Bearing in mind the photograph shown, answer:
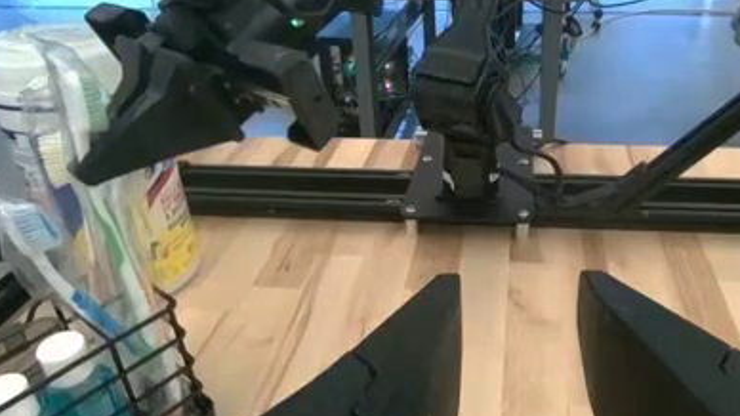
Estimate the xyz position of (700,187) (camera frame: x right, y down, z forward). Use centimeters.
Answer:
(33.1, -1.9, 57.6)

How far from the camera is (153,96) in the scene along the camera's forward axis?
332 millimetres

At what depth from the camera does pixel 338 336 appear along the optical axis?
0.486 m

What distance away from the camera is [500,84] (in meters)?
0.532

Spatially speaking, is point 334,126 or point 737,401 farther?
point 334,126

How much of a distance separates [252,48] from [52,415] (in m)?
0.214

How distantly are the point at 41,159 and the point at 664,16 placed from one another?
169.00 inches

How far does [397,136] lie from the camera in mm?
2263

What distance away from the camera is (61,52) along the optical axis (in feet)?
1.359

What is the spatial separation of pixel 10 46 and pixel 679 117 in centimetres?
264.0

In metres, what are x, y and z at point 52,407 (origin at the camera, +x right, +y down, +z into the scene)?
(-0.160, 0.102, 0.350)

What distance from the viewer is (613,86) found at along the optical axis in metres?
2.905

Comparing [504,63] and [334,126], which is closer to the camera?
[334,126]

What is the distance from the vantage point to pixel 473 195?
1.941ft

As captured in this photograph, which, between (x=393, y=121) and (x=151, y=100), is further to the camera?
(x=393, y=121)

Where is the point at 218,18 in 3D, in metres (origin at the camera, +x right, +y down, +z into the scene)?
(-0.077, -0.099, 0.333)

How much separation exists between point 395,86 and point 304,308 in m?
1.931

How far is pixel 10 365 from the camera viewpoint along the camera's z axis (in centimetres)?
37.5

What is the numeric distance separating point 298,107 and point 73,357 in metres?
0.178

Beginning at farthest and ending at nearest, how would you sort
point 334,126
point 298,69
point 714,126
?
point 714,126 → point 334,126 → point 298,69

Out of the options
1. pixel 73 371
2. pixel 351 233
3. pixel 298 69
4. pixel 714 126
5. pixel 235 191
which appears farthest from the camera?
pixel 235 191

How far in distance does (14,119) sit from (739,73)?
3314mm

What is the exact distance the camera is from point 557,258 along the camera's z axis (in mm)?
537
